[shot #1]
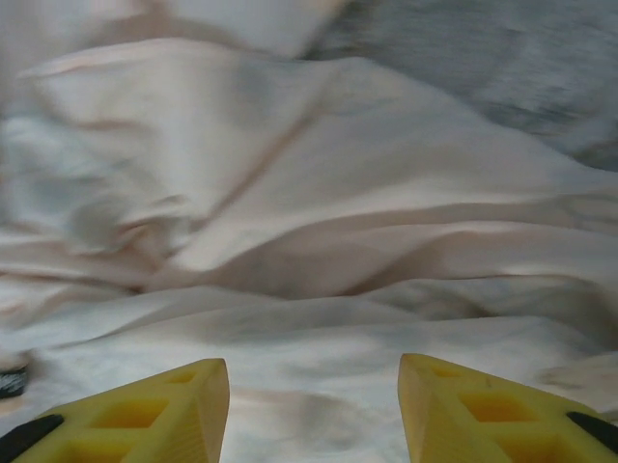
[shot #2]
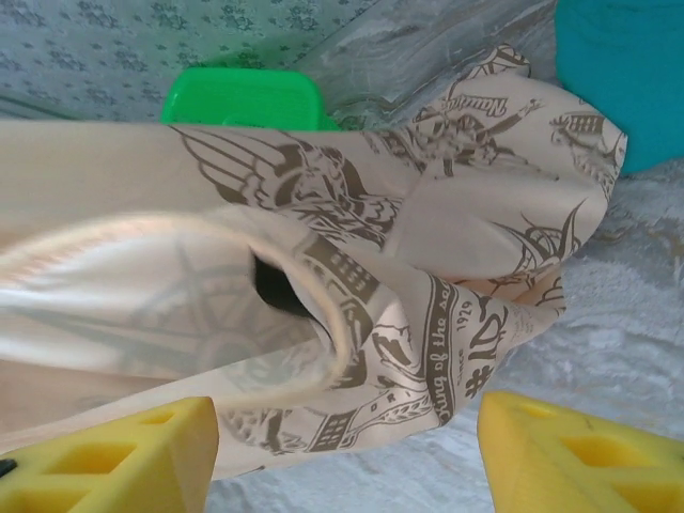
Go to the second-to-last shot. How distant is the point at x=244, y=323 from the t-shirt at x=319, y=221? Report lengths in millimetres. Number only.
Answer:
54
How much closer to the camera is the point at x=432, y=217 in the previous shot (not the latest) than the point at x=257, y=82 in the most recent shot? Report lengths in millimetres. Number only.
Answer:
353
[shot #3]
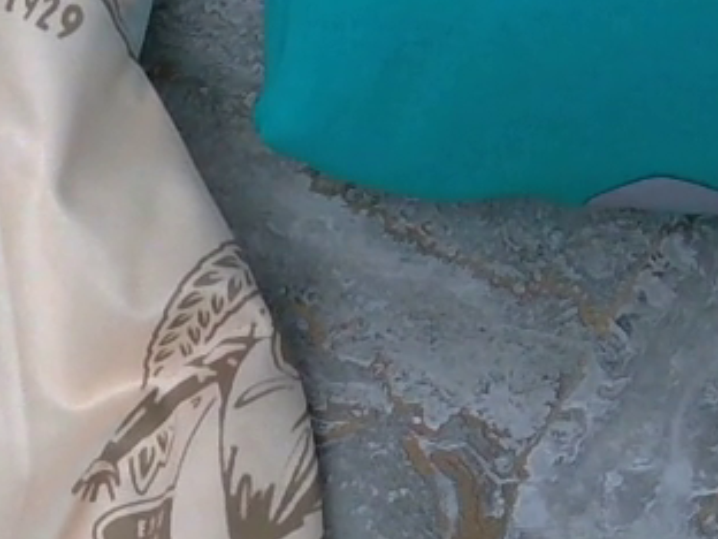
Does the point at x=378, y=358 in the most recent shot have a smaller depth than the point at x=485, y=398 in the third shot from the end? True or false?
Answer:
False
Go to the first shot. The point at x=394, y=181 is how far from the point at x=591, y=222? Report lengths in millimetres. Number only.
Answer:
79
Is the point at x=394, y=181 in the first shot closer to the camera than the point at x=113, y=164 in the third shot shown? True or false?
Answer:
True
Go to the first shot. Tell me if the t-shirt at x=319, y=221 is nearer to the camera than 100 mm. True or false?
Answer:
False
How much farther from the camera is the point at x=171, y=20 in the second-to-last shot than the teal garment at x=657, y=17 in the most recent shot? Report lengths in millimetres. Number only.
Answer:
380
